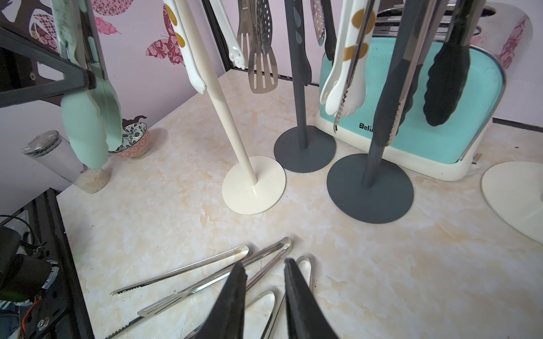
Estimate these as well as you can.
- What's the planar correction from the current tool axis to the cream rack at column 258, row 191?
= 1.6cm to the left / 13.5cm down.
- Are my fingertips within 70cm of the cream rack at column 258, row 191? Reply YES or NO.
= YES.
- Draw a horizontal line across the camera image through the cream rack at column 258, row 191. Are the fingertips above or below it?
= Below.
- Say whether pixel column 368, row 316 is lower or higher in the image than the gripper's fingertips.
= Lower.
